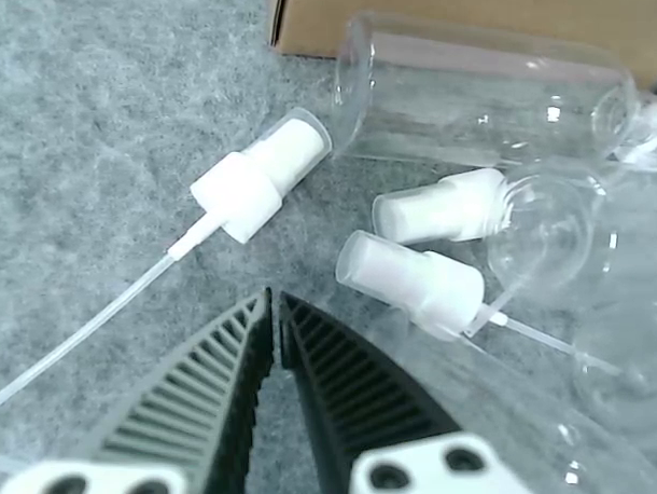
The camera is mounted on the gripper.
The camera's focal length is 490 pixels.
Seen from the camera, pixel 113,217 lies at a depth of six inches.
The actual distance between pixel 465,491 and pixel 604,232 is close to six inches.
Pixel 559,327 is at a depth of seven inches.
